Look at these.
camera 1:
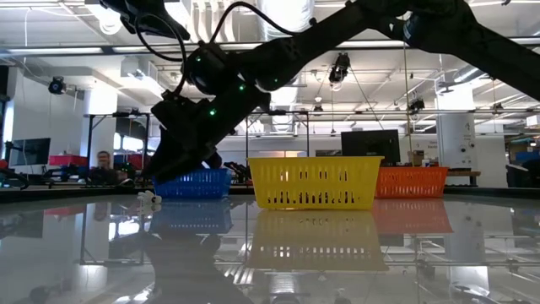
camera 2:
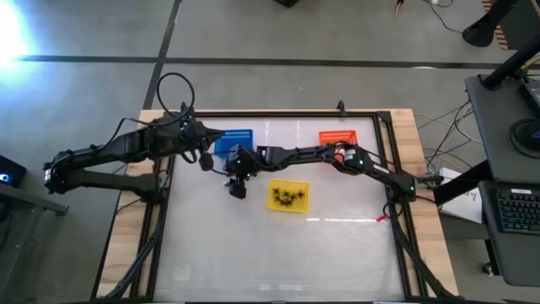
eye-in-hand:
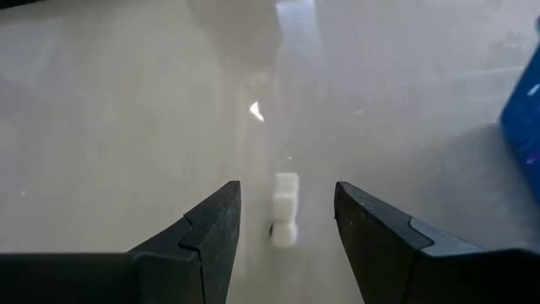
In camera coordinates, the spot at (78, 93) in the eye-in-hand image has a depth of 21.0 cm.
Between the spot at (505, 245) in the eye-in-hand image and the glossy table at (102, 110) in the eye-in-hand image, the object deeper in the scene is the glossy table at (102, 110) in the eye-in-hand image.
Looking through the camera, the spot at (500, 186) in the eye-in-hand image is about 13.2 cm away.
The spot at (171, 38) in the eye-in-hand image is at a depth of 21.8 cm.
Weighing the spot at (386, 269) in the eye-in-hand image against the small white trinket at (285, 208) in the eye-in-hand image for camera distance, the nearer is the spot at (386, 269) in the eye-in-hand image.
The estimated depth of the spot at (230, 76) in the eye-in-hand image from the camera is 19.1 cm.
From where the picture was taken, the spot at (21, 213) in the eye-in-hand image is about 17.2 cm away.
